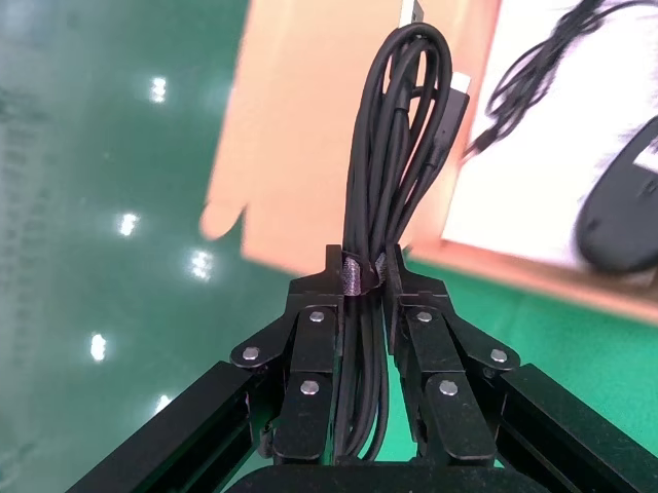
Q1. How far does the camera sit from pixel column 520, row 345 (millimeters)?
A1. 315 mm

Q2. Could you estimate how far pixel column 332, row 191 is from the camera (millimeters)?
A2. 372 mm

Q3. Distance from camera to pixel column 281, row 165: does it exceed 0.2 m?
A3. yep

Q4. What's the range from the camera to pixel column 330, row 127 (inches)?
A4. 14.7 in

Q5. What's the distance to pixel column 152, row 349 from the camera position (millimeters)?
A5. 579 mm

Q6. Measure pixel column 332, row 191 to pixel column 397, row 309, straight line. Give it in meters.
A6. 0.249 m

